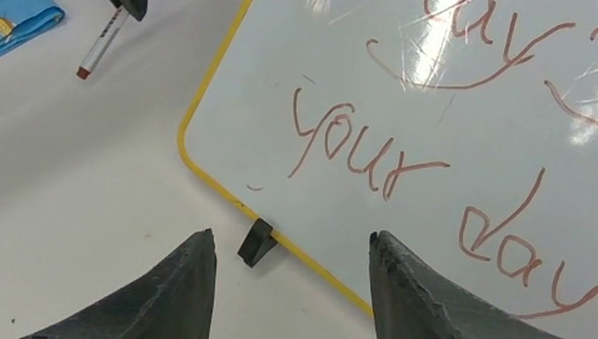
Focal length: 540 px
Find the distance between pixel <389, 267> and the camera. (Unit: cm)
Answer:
Roughly 11.5 cm.
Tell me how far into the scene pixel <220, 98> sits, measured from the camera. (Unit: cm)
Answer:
Roughly 38.8 cm.
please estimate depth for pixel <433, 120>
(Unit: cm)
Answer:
Roughly 33.0 cm.
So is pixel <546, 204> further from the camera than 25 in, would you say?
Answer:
No.
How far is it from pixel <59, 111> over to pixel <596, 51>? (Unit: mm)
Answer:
Roughly 394 mm.
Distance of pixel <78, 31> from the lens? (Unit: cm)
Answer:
Roughly 50.7 cm.
